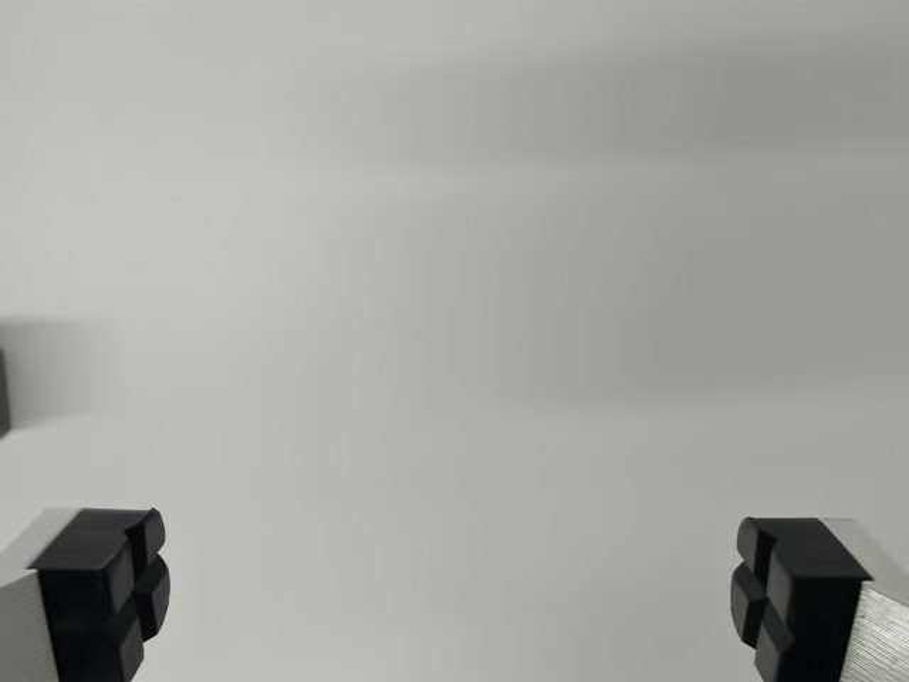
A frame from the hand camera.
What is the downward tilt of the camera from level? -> About 75°
